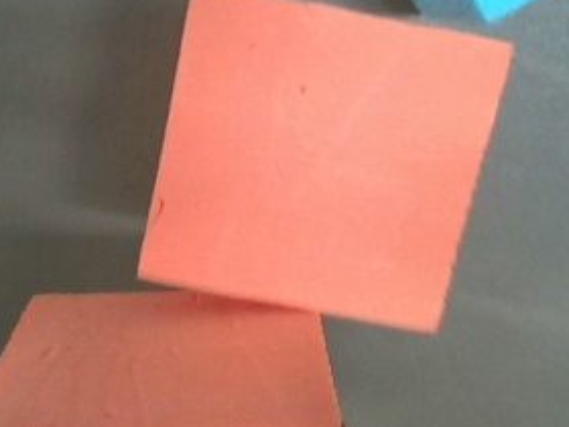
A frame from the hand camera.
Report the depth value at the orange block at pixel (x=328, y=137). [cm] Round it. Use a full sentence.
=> Looking through the camera, the orange block at pixel (x=328, y=137) is about 15 cm away.
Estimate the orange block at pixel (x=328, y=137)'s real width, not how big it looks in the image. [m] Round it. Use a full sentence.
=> The width of the orange block at pixel (x=328, y=137) is 0.06 m.
